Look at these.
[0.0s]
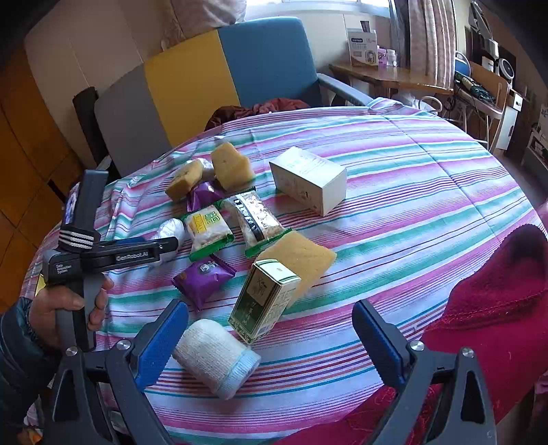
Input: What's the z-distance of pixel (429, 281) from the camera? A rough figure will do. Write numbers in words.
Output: eighteen centimetres
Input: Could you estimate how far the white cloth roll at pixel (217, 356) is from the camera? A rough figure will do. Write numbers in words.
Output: fifteen centimetres
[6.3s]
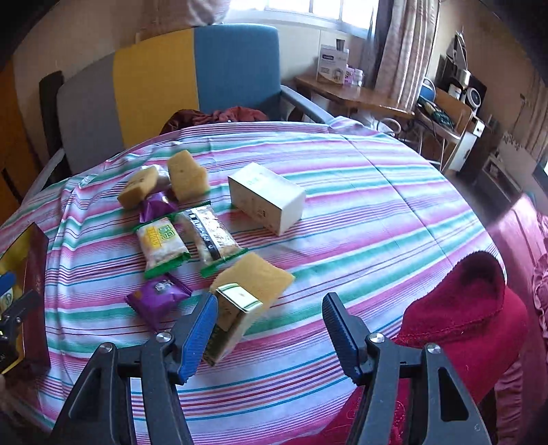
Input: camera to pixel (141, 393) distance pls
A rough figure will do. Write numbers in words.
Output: fourteen centimetres
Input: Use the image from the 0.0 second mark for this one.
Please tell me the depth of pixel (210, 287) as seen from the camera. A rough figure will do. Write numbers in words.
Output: twenty-one centimetres
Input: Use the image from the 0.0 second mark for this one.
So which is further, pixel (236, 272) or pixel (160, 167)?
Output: pixel (160, 167)
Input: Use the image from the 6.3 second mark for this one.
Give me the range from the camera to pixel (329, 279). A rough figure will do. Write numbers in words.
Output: twenty-four centimetres
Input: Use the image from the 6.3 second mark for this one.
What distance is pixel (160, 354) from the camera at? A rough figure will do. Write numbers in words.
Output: six centimetres
